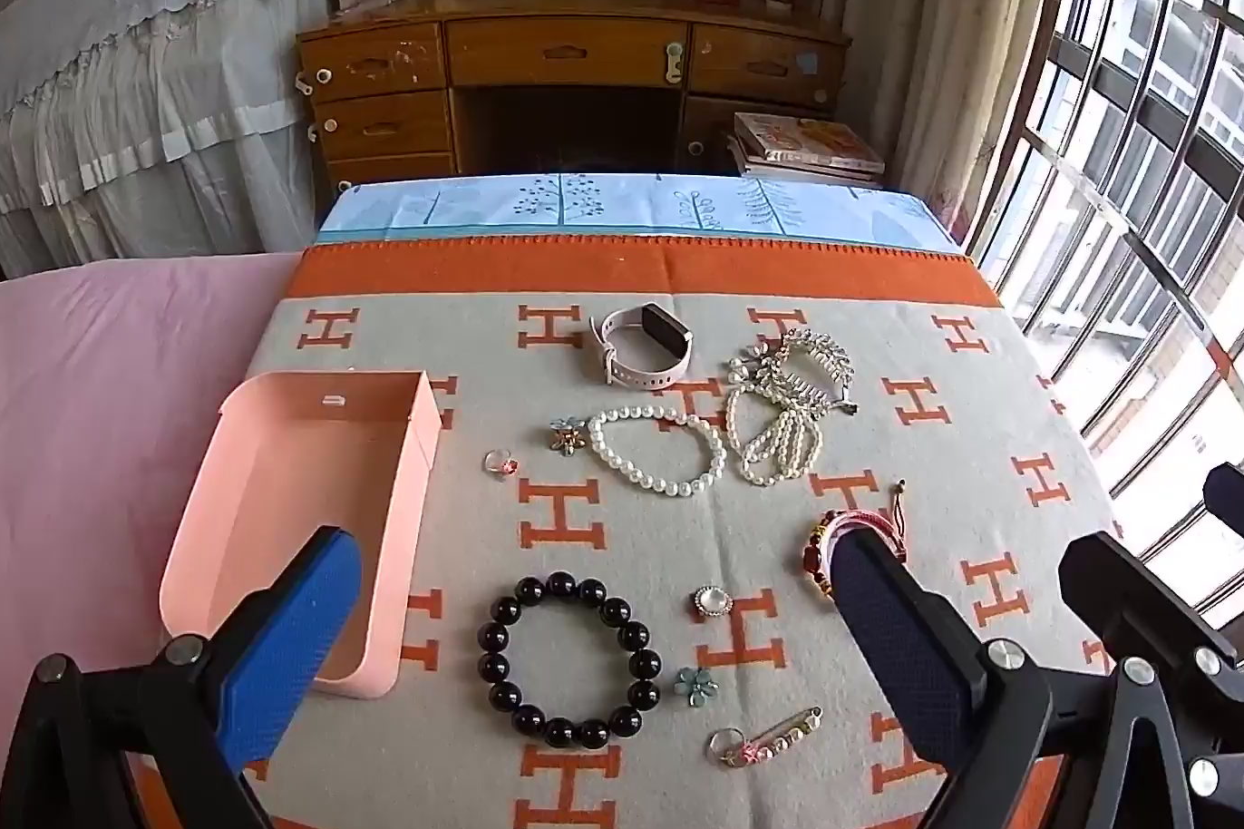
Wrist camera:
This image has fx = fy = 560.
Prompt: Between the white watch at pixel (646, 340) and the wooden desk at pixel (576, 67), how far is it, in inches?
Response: 34.1 in.

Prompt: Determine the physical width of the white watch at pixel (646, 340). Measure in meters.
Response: 0.065 m.

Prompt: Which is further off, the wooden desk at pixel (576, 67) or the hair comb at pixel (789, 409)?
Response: The wooden desk.

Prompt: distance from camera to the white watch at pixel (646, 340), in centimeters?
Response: 39.0 cm.

